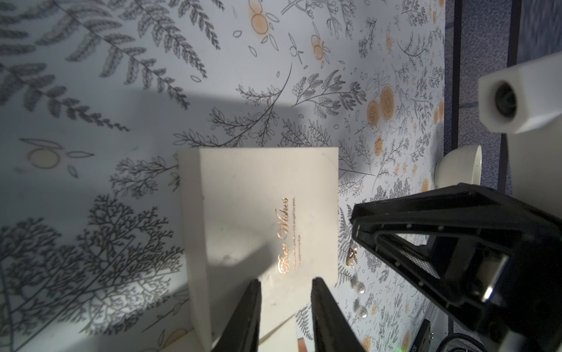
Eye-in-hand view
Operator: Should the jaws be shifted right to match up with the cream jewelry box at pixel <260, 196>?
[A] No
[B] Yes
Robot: A
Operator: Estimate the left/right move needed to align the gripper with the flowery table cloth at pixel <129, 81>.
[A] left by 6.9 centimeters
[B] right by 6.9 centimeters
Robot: A
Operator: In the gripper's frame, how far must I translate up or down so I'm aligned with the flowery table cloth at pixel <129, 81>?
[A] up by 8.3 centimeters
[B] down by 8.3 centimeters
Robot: A
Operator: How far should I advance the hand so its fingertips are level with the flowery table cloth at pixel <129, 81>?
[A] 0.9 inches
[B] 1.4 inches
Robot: B
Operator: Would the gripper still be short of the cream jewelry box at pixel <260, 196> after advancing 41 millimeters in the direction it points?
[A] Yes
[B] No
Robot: B
